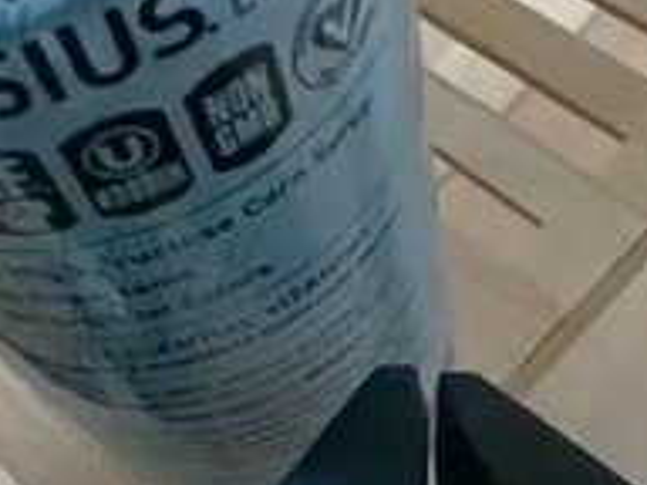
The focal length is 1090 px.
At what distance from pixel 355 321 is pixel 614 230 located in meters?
0.116

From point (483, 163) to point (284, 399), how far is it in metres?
0.121

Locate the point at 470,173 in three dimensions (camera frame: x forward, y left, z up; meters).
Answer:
(0.227, -0.030, 0.014)

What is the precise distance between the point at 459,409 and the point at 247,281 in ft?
0.070

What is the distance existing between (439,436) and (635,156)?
0.143 meters

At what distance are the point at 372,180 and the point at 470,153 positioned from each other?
0.135 metres

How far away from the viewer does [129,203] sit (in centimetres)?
8.0

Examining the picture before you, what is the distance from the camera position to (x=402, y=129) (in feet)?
0.326

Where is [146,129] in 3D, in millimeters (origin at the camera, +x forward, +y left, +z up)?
(74, 12, 8)

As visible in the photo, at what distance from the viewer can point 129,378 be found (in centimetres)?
10.7

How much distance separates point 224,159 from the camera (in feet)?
0.265

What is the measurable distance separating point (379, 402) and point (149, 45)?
0.041m

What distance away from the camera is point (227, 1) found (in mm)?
69

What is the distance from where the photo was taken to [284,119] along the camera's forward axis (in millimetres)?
81

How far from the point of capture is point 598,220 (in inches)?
8.53

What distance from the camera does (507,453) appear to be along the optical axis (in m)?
0.084

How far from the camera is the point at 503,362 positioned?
0.205 metres

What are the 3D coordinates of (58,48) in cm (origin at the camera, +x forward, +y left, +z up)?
(6.5, 1.6, 1.2)
